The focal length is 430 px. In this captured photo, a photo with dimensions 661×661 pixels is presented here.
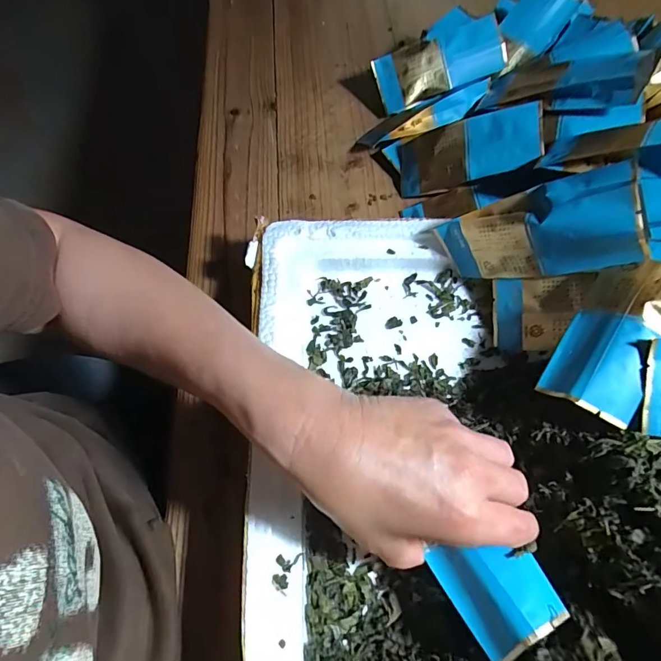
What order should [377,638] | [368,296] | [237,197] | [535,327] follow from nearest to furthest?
[377,638] < [535,327] < [368,296] < [237,197]

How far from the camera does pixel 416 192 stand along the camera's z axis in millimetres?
431

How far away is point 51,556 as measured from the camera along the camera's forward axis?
176mm

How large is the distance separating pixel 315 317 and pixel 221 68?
417mm

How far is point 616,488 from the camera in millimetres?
225

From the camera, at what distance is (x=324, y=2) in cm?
58.6

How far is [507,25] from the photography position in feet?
1.493

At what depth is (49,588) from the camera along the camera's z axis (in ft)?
0.561

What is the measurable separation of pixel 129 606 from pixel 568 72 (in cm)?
51.9

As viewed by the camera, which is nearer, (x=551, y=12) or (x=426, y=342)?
(x=426, y=342)

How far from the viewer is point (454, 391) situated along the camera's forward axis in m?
0.322

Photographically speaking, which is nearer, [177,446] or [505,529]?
[505,529]

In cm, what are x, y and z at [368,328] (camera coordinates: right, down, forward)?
(3.1, -0.2, 34.5)

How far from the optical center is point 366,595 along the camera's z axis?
259 millimetres

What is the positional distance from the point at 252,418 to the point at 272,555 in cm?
9.8

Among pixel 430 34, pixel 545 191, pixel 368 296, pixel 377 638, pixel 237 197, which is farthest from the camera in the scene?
pixel 430 34

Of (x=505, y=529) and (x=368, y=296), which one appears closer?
(x=505, y=529)

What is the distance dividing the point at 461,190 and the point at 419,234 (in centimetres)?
9.1

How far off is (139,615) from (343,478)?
0.503 ft

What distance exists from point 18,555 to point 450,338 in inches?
11.46

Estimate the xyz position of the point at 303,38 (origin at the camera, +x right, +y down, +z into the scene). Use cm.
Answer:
(-3.6, -38.5, 57.1)

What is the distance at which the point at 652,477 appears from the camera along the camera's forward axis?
217 millimetres

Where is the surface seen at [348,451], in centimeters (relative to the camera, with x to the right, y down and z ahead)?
(0.8, 5.6, 19.9)
